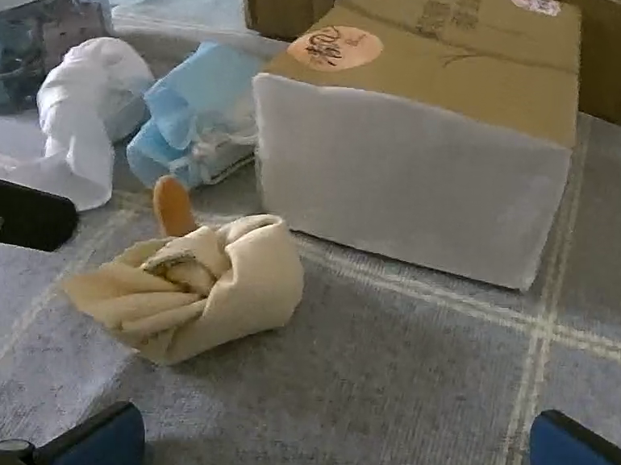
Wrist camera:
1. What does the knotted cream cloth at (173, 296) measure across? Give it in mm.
Close to 32 millimeters.
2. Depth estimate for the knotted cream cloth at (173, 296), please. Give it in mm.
About 152 millimeters.
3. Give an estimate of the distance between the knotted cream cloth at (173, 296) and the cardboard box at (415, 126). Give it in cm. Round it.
My estimate is 8 centimeters.
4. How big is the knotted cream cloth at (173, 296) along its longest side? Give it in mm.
Approximately 55 millimeters.
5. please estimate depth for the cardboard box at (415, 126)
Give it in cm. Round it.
Somewhere near 16 centimeters.
